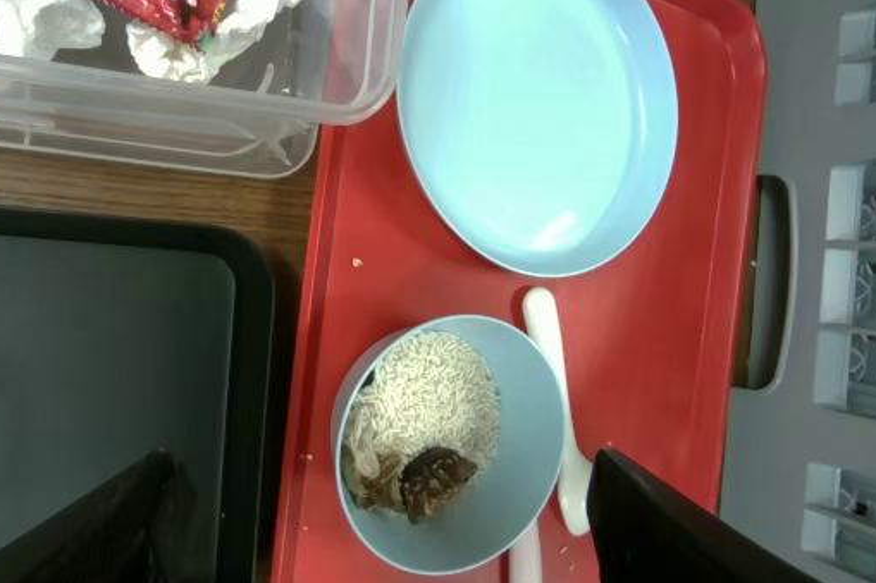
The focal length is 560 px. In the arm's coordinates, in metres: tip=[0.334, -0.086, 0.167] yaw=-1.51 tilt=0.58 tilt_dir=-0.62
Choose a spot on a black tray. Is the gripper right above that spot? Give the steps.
Black tray: at (64, 312)
Where the gripper would land: (248, 351)
Offset right in the image ≈ -0.072 m
Offset up in the image ≈ 0.017 m
Image right, in the arm's axes = (cos(yaw), sin(yaw)) = (cos(-1.51), sin(-1.51)) = (0.061, -0.998)
Image up, in the arm's axes = (-sin(yaw), cos(yaw)) = (0.998, 0.061)
Move = offset right × image right + offset up × image up = -0.072 × (0.061, -0.998) + 0.017 × (0.998, 0.061) = (0.013, 0.073) m
Goal = tip + move = (0.334, -0.086) + (0.013, 0.073) = (0.347, -0.013) m
Length of the move = √(0.013² + 0.073²) = 0.074 m
Lined up (within 0.02 m)? 0.074 ≥ 0.02, so no
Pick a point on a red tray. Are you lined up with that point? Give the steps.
Red tray: at (649, 312)
Where the gripper would land: (248, 351)
Offset right in the image ≈ 0.255 m
Offset up in the image ≈ 0.012 m
Image right, in the arm's axes = (cos(yaw), sin(yaw)) = (cos(-1.51), sin(-1.51)) = (0.061, -0.998)
Image up, in the arm's axes = (-sin(yaw), cos(yaw)) = (0.998, 0.061)
Move = offset right × image right + offset up × image up = 0.255 × (0.061, -0.998) + 0.012 × (0.998, 0.061) = (0.028, -0.254) m
Goal = tip + move = (0.334, -0.086) + (0.028, -0.254) = (0.362, -0.340) m
Length of the move = √(0.028² + (-0.254)²) = 0.256 m
Lined up (within 0.02 m)? 0.256 ≥ 0.02, so no
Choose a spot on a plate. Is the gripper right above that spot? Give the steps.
Plate: at (537, 88)
Where the gripper would land: (248, 351)
Offset right in the image ≈ 0.161 m
Offset up in the image ≈ 0.140 m
Image right, in the arm's axes = (cos(yaw), sin(yaw)) = (cos(-1.51), sin(-1.51)) = (0.061, -0.998)
Image up, in the arm's axes = (-sin(yaw), cos(yaw)) = (0.998, 0.061)
Move = offset right × image right + offset up × image up = 0.161 × (0.061, -0.998) + 0.140 × (0.998, 0.061) = (0.150, -0.152) m
Goal = tip + move = (0.334, -0.086) + (0.150, -0.152) = (0.484, -0.238) m
Length of the move = √(0.150² + (-0.152)²) = 0.214 m
Lined up (within 0.02 m)? 0.214 ≥ 0.02, so no
